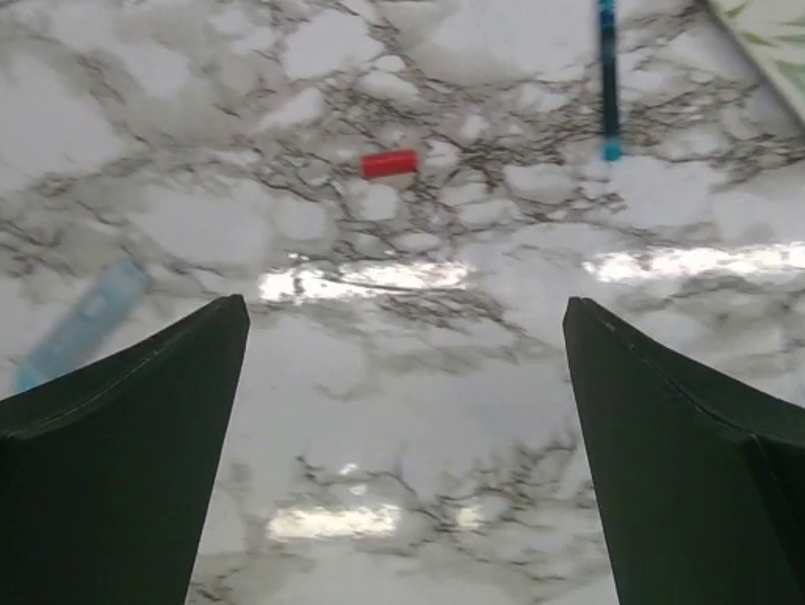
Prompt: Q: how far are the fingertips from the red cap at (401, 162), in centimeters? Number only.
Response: 20.1

